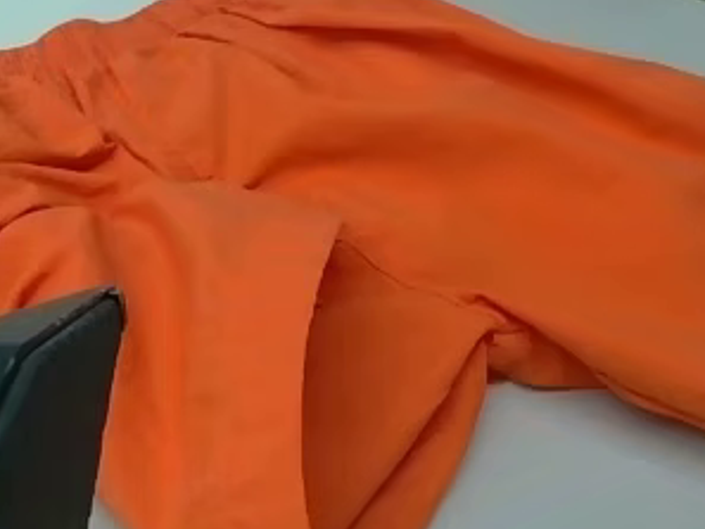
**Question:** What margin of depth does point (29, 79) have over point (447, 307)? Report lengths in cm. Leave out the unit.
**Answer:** 6.9

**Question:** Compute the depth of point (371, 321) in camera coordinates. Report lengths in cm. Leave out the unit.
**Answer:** 29.2

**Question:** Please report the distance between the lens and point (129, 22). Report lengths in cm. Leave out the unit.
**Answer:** 43.2

